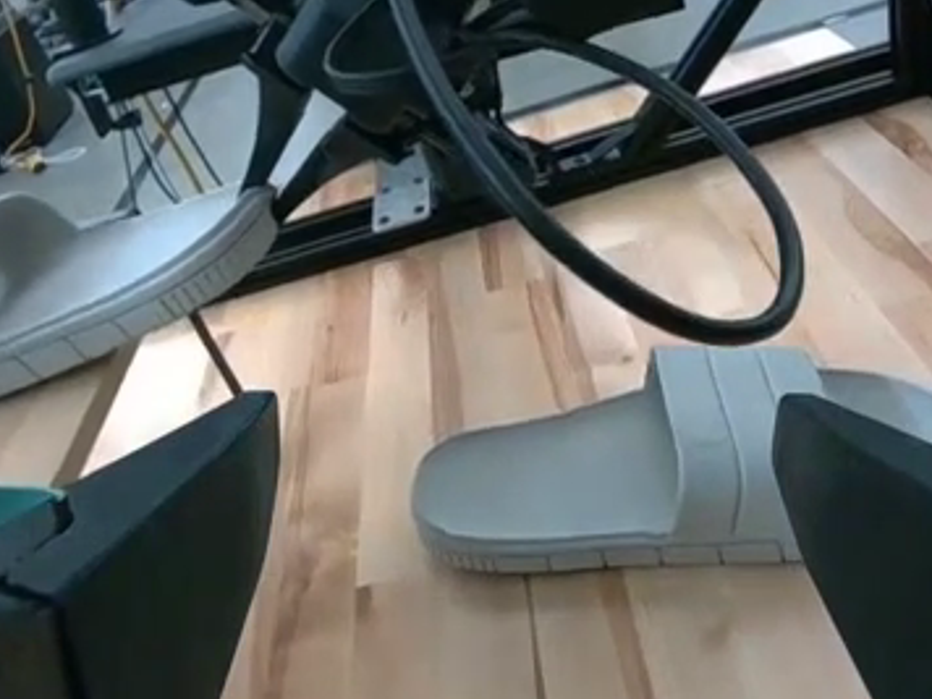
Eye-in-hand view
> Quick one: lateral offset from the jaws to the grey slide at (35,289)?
Roughly 8.3 inches left for the grey slide at (35,289).
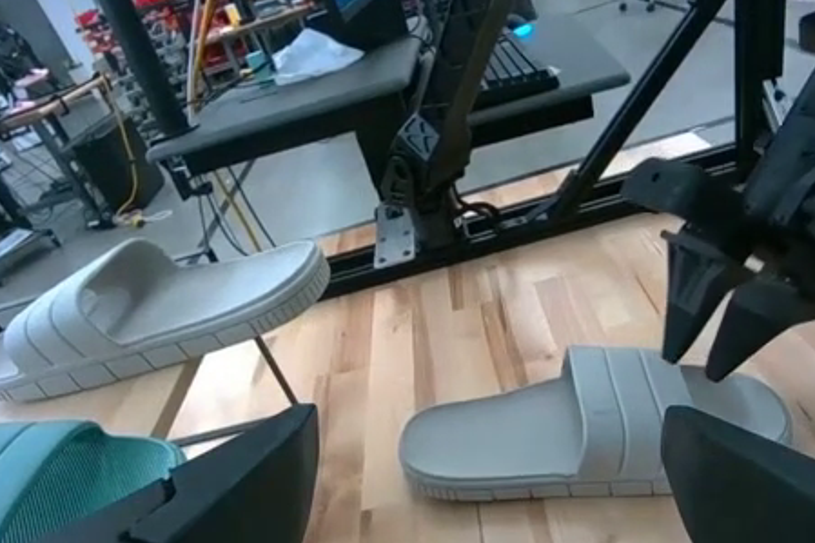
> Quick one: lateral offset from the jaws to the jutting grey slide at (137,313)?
Roughly 8.4 inches left for the jutting grey slide at (137,313).
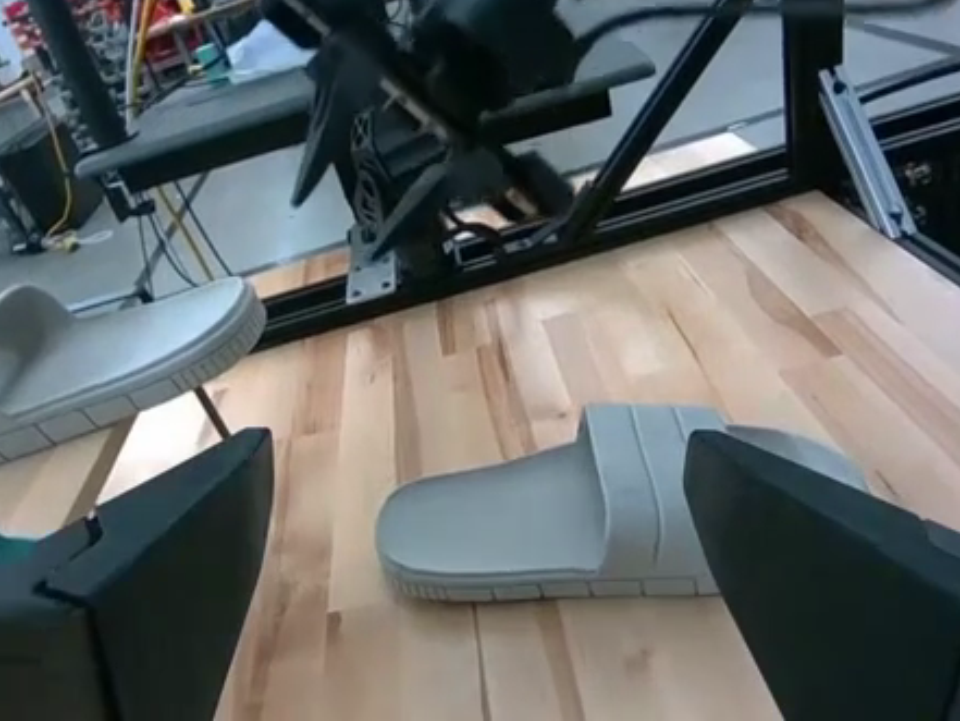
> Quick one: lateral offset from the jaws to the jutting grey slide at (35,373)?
Roughly 8.5 inches left for the jutting grey slide at (35,373).
